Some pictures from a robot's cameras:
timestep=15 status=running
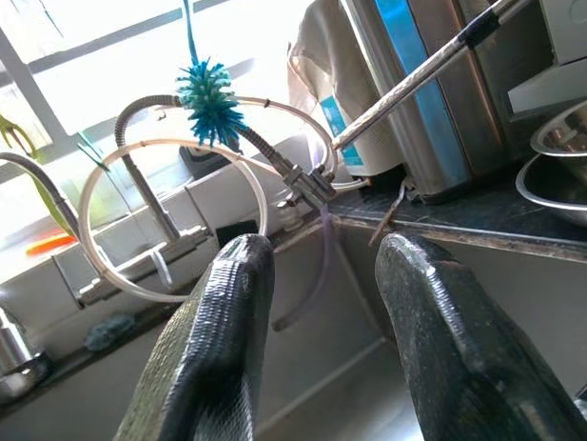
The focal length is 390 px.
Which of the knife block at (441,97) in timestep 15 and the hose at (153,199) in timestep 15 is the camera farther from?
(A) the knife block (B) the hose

B

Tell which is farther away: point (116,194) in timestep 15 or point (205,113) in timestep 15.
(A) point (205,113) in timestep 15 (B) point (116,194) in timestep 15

B

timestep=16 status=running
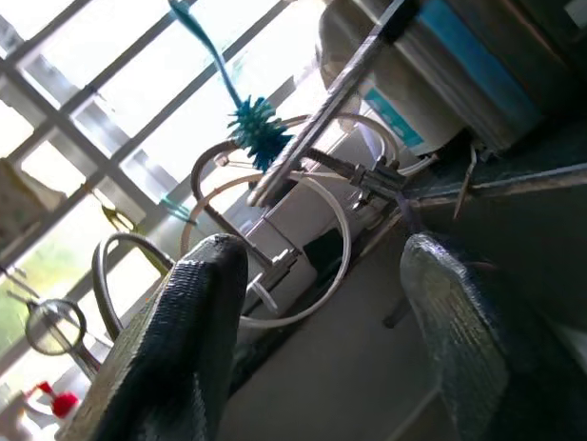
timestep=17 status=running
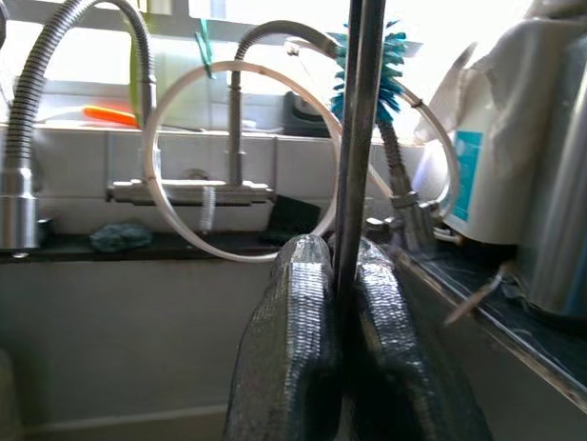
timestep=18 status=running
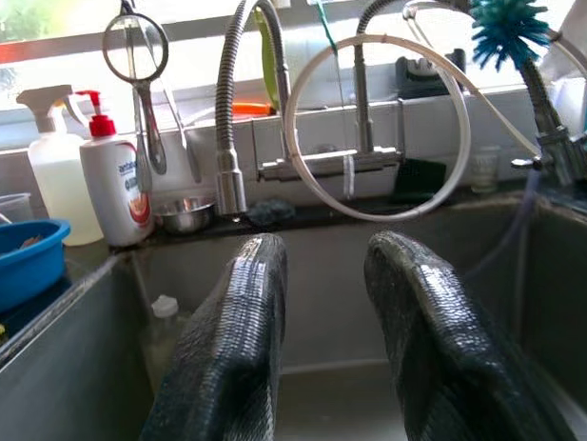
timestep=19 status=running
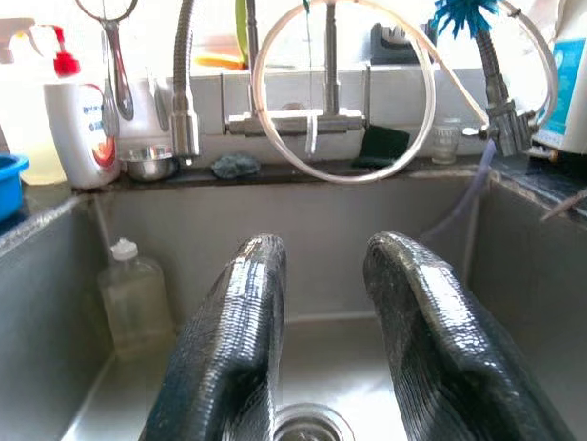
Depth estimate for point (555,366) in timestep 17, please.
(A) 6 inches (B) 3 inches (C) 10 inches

C

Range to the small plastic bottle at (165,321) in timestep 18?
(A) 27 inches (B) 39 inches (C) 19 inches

C

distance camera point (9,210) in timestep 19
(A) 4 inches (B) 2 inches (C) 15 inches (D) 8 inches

C

